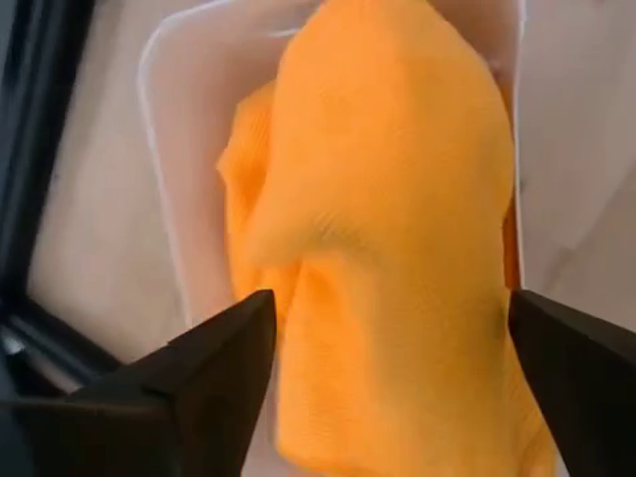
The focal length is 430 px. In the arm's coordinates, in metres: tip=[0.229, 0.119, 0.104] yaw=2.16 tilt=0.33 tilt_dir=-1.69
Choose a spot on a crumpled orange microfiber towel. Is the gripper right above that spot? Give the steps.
Crumpled orange microfiber towel: at (378, 212)
Where the gripper would land: (401, 304)
Error right in the image ≈ -0.007 m
Error up in the image ≈ 0.026 m
Image right, in the arm's axes = (cos(yaw), sin(yaw)) = (cos(2.16), sin(2.16)) = (-0.556, 0.831)
Image up, in the arm's axes = (-sin(yaw), cos(yaw)) = (-0.831, -0.556)
Move = error right × image right + error up × image up = -0.007 × (-0.556, 0.831) + 0.026 × (-0.831, -0.556) = (-0.018, -0.020) m
Goal = tip + move = (0.229, 0.119) + (-0.018, -0.020) = (0.211, 0.099) m
Distance to move = √((-0.018)² + (-0.020)²) = 0.027 m
Lined up (within 0.02 m)? 0.027 ≥ 0.02, so no
